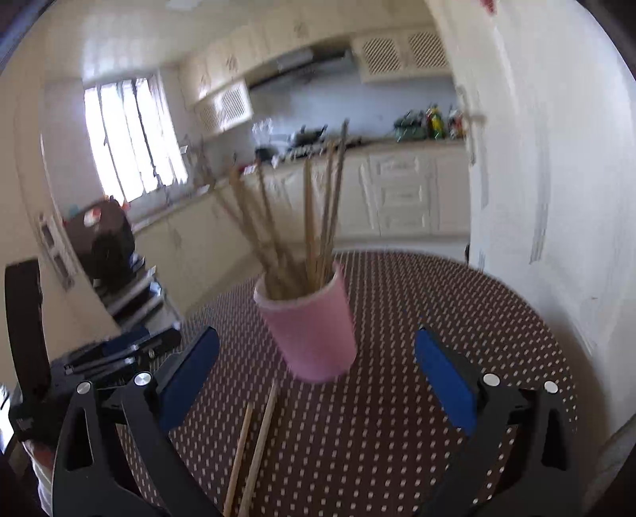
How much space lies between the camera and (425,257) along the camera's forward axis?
0.388 m

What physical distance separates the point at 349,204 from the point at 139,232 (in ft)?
4.923

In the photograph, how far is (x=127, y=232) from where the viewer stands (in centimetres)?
69.8

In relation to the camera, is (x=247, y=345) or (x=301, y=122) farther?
(x=301, y=122)

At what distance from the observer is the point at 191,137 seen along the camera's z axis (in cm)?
213.0

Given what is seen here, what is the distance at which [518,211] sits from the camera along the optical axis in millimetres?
390

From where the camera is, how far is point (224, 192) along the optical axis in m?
1.913

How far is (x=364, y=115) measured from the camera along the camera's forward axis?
186.3 centimetres

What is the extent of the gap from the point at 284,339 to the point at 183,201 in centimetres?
200.8

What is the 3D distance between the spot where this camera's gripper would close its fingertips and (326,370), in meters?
0.112

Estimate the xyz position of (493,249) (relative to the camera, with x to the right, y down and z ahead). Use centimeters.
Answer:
(49.6, -3.0, 56.9)

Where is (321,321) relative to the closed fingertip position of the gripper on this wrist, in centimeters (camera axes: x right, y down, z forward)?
(0.2, 1.2, 6.4)

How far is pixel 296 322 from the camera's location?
0.186 meters

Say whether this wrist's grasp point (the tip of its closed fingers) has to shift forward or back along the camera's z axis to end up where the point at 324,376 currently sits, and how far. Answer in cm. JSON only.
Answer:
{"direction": "forward", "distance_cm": 9.2}

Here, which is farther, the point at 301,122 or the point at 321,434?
the point at 301,122

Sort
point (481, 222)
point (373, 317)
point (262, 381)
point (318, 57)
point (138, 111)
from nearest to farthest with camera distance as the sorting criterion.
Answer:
point (262, 381) < point (373, 317) < point (481, 222) < point (318, 57) < point (138, 111)

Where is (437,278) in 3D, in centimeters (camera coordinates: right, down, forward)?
(17.5, 2.7, 33.0)

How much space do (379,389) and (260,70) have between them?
2.407 metres

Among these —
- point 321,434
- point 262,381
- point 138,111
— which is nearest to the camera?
point 321,434

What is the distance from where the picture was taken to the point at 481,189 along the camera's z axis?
1.929 ft

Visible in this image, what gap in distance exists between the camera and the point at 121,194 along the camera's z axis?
62.89 inches

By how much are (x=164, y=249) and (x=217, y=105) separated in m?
1.613

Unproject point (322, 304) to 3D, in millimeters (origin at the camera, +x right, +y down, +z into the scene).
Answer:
(3, 34, 189)

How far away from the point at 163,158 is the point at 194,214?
96.8 centimetres

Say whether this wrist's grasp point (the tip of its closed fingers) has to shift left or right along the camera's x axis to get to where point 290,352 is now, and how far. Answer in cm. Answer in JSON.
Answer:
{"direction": "left", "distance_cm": 2.5}

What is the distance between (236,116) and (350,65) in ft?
3.842

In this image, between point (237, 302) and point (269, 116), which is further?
point (269, 116)
